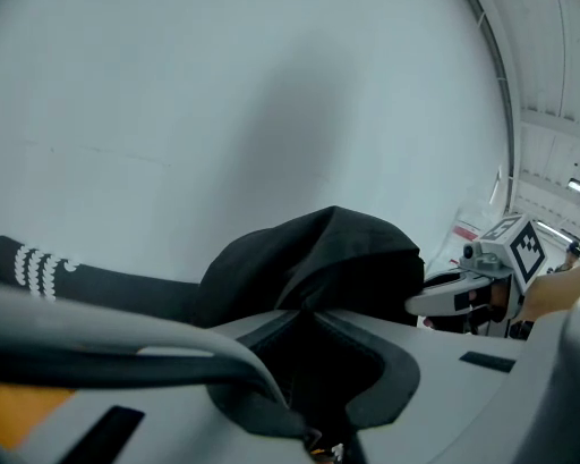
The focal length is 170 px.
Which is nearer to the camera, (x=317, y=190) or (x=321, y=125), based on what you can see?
(x=321, y=125)

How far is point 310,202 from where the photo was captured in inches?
18.19

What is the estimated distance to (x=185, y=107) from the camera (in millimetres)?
266

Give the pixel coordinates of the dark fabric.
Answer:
[324,258]

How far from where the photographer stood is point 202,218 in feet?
1.234

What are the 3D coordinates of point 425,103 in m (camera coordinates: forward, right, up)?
(0.451, 0.524, 0.503)

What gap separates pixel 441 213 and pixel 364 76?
89.3cm

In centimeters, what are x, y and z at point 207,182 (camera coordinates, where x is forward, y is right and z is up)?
(34.9, -18.0, 10.7)

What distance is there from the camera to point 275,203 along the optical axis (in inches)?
16.82

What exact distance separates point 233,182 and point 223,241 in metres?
0.149

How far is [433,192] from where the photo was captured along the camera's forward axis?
2.221 ft

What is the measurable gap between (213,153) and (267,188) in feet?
0.480

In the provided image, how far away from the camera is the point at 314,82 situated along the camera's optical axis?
327mm

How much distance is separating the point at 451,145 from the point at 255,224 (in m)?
1.020

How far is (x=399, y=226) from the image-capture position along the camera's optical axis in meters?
0.663

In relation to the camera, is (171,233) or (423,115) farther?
(423,115)

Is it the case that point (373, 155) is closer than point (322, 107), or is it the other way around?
point (322, 107)

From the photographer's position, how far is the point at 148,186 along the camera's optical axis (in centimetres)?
30.2
